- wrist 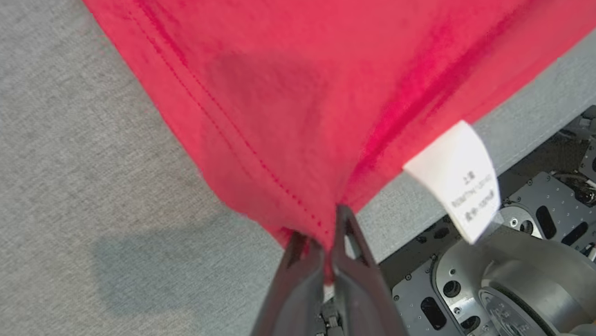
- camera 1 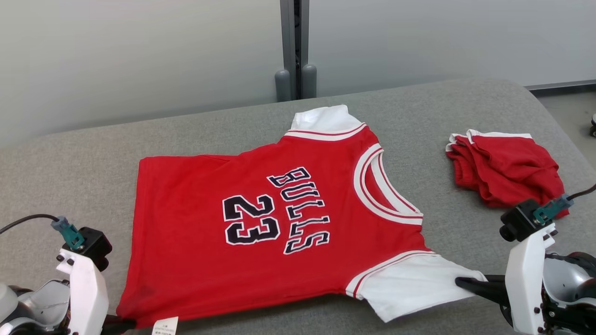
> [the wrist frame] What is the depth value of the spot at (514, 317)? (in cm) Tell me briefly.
The spot at (514, 317) sits about 34.0 centimeters away.
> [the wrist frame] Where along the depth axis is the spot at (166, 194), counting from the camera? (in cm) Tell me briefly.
Roughly 17.2 centimeters from the viewpoint.
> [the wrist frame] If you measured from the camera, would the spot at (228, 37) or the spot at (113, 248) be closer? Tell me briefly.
The spot at (228, 37) sits closer.
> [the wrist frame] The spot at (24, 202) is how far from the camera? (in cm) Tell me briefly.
Approximately 16.0 centimeters.
